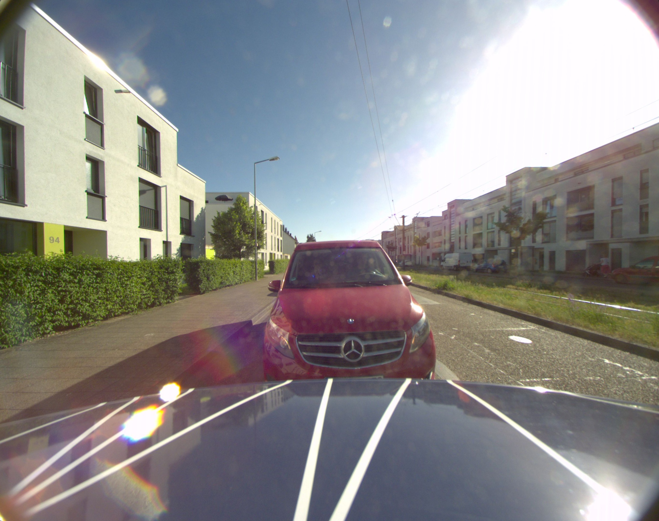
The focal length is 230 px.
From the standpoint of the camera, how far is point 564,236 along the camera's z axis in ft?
81.2

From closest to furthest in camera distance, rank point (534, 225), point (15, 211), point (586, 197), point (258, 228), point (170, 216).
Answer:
point (15, 211)
point (170, 216)
point (258, 228)
point (534, 225)
point (586, 197)

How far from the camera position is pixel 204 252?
16.6 metres

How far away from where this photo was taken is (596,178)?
21.9 meters

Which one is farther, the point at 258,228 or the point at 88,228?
the point at 258,228

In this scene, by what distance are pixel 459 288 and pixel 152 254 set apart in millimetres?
14622

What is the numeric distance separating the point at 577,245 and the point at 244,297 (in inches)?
1260

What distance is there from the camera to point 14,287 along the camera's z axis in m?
3.80

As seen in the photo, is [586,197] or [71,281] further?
[586,197]

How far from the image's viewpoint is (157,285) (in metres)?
7.02

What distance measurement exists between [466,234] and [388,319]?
46.8 meters

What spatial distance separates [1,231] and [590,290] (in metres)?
23.4

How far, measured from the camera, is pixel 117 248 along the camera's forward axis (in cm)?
968

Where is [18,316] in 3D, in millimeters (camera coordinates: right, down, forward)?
(-5297, 899, 3927)

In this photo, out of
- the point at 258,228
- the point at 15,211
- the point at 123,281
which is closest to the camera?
the point at 123,281

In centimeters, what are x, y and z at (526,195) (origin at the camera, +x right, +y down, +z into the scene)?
(2483, -859, 2940)

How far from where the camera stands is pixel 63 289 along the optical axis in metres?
4.52

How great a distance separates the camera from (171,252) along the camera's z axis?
13.1m

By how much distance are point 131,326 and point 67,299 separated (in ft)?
4.26

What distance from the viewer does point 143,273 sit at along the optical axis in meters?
6.47

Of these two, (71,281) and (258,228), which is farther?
(258,228)

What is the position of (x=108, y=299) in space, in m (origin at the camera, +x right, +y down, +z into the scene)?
(-5.26, 0.85, 5.47)

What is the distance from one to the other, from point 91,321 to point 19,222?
4711mm
